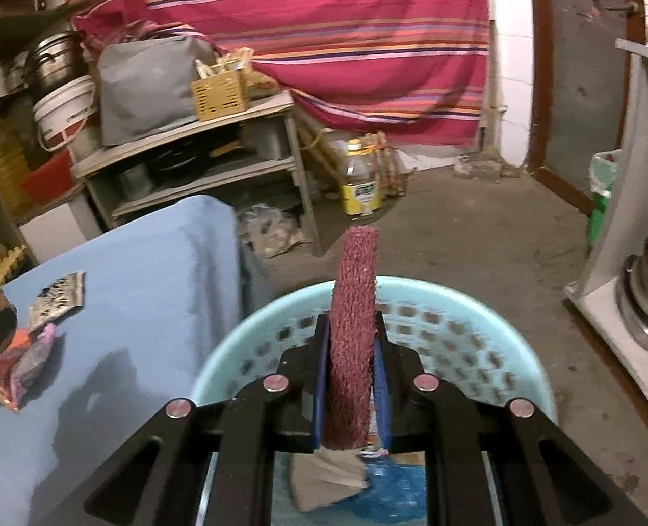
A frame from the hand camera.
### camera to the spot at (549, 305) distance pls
About 77.5 centimeters

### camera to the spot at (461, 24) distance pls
About 99.1 centimeters

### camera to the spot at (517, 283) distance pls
About 87.4 centimeters

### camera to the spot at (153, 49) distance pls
About 70.4 centimeters

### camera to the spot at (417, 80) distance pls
About 116.1 centimeters

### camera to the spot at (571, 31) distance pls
About 71.0 centimeters

